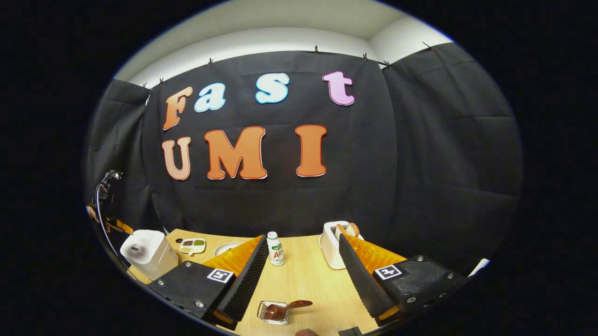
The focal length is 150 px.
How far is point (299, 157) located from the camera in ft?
2.59

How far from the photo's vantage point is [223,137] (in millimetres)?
739

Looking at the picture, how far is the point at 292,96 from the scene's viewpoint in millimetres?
738

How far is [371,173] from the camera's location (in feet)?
2.68

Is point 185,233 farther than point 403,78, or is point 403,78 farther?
point 185,233

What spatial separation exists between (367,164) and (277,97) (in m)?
0.68

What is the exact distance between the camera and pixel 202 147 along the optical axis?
0.74 meters

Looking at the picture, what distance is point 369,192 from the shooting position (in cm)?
82.4

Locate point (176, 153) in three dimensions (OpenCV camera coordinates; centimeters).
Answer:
(-83.3, -13.2, 73.5)

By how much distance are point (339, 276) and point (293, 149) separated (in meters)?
0.71

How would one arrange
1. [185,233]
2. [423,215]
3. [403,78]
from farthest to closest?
[185,233], [403,78], [423,215]

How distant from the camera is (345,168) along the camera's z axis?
31.99 inches

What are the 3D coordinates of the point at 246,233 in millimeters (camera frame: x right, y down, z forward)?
(-345, 460, 837)

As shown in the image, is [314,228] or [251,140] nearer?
[251,140]

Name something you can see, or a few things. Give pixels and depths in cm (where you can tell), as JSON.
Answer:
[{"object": "small white bottle", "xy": [276, 248], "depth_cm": 50.6}, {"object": "white toaster", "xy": [332, 245], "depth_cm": 45.8}, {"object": "chopstick holder", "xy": [282, 321]}, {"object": "cooker", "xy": [145, 252]}]

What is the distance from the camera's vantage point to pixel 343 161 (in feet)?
2.64

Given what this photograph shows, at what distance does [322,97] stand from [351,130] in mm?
272

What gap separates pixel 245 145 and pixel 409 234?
1094 mm
